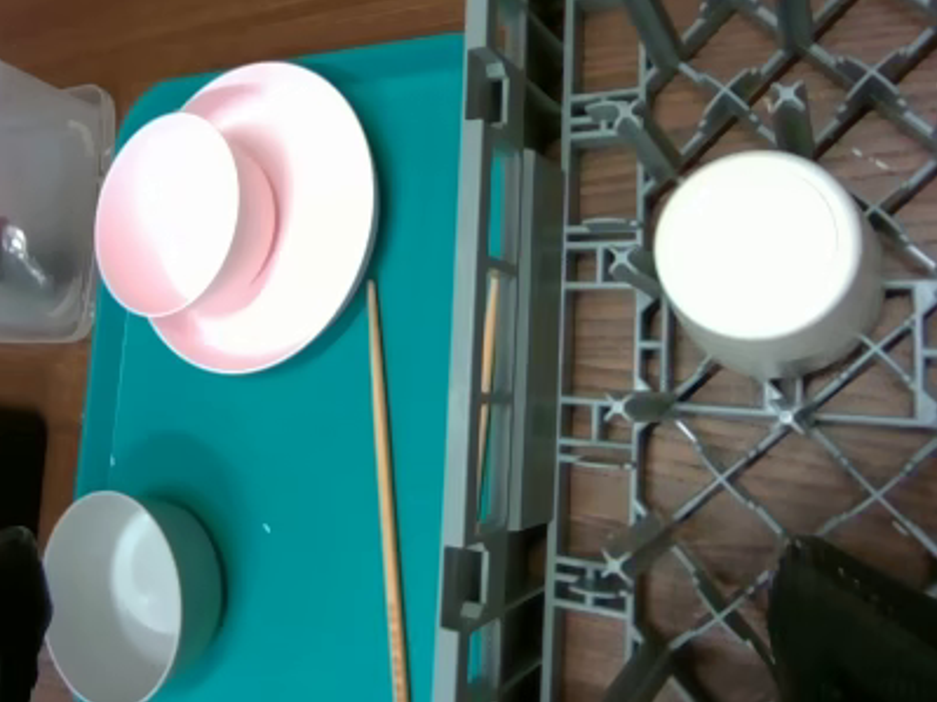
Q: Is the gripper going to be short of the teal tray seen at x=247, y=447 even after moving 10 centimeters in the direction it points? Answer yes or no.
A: Yes.
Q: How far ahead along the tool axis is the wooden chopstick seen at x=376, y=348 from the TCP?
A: Close to 28.9 centimeters.
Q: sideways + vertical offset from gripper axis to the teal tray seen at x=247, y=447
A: You'd move 9.5 centimeters left and 19.8 centimeters down.
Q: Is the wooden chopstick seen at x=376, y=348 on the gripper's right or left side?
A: Left, as far as I can tell.
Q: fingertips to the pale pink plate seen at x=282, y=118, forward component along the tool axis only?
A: It's 38.7 centimeters.
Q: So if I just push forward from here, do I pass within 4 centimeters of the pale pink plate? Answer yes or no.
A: No.
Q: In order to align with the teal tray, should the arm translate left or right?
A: The answer is left.
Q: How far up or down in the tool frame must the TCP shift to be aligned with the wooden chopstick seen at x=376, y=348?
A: Go 12.6 centimeters down.
